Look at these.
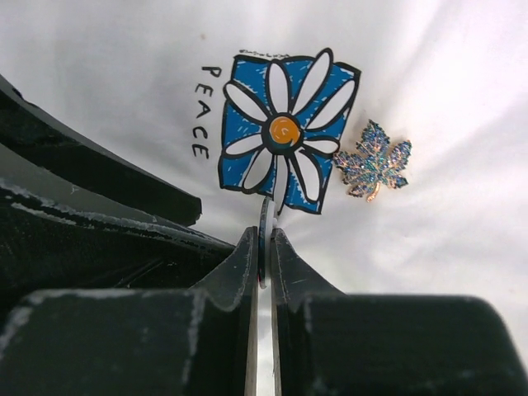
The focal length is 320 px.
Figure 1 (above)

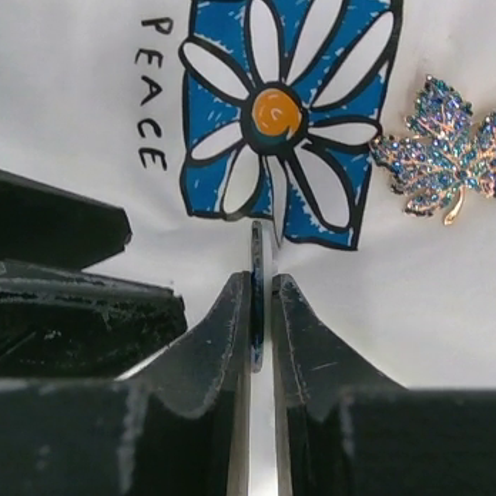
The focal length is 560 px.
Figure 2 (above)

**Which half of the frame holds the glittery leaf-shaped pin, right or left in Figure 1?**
right

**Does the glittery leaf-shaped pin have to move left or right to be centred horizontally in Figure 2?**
left

